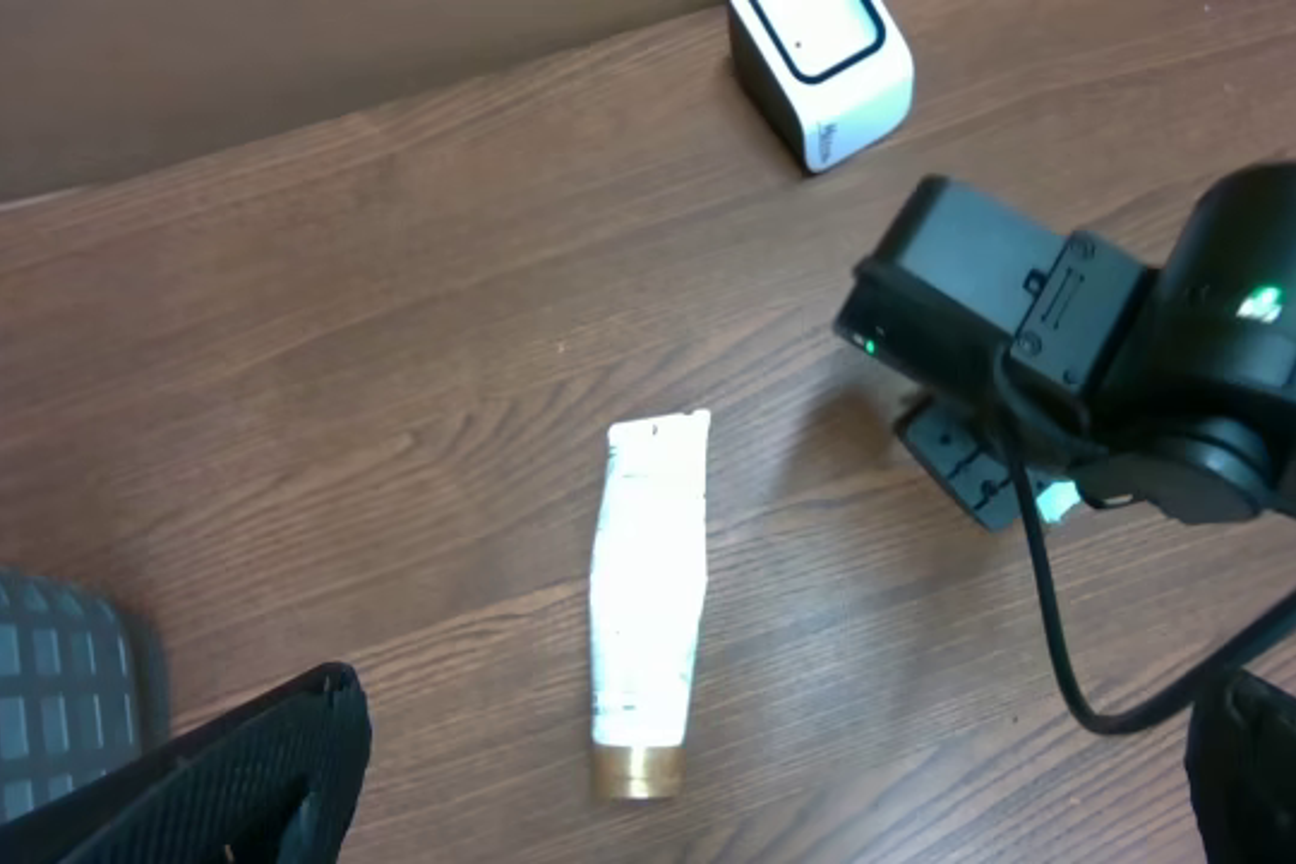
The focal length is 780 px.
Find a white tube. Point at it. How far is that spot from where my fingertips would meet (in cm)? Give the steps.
Where the fingertips would meet: at (758, 710), depth: about 9.5 cm
White tube: at (649, 543), depth: about 44.7 cm
Forward = object depth - fingertip depth = 44.7 - 9.5 = 35.2 cm
Right of the fingertips: about -6.6 cm
Down from the fingertips: about 2.9 cm
Total distance = sqrt(forward^2 + right^2 + down^2) = sqrt(35.2^2 + (-6.6)^2 + 2.9^2) = 35.9 cm
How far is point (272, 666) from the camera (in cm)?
46.1
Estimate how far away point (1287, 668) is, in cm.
45.6
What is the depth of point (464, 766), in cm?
44.5
